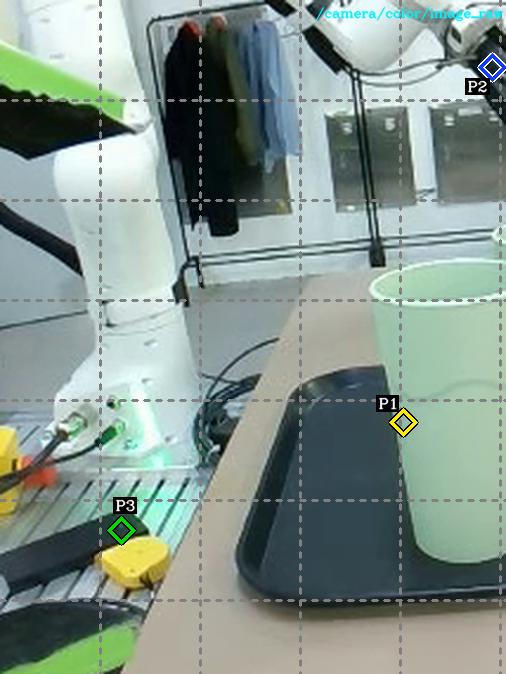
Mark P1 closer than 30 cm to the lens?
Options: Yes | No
No
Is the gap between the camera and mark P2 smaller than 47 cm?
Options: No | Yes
No
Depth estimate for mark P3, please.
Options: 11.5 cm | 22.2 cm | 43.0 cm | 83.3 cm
83.3 cm
